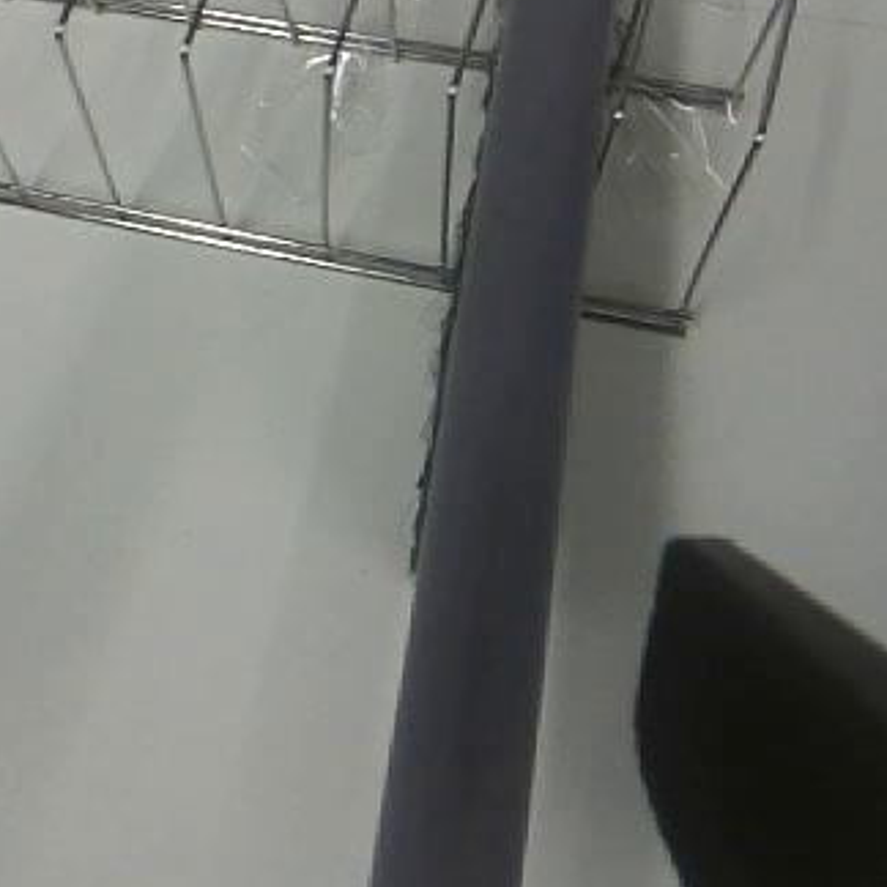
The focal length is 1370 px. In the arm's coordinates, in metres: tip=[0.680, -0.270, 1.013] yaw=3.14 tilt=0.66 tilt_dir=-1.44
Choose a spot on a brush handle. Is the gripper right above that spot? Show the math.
Brush handle: at (516, 381)
Going straight down, the gripper lands at: (315, 679)
Error right in the image ≈ 0.047 m
Error up in the image ≈ 0.061 m
Image right, in the arm's axes = (cos(yaw), sin(yaw)) = (cos(3.14), sin(3.14)) = (-1.000, 0.002)
Image up, in the arm's axes = (-sin(yaw), cos(yaw)) = (-0.002, -1.000)
Move = error right × image right + error up × image up = 0.047 × (-1.000, 0.002) + 0.061 × (-0.002, -1.000) = (-0.047, -0.061) m
Goal = tip + move = (0.680, -0.270) + (-0.047, -0.061) = (0.633, -0.331) m
Length of the move = √((-0.047)² + (-0.061)²) = 0.077 m
Lined up (within 0.02 m)? 0.077 ≥ 0.02, so no
